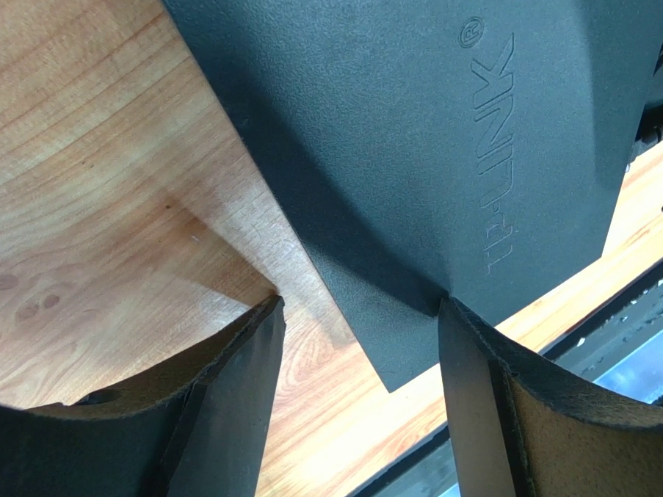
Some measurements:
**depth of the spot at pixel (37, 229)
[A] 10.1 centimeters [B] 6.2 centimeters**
[A] 10.1 centimeters

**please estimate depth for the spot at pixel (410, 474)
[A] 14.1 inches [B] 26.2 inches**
[A] 14.1 inches

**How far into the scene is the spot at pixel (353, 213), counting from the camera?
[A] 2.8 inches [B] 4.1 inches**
[B] 4.1 inches

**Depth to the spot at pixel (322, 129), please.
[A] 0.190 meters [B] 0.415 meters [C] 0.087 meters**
[C] 0.087 meters

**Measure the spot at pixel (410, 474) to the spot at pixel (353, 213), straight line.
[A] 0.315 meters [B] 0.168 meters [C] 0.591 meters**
[A] 0.315 meters

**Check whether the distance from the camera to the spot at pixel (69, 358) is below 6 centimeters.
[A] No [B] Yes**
[A] No

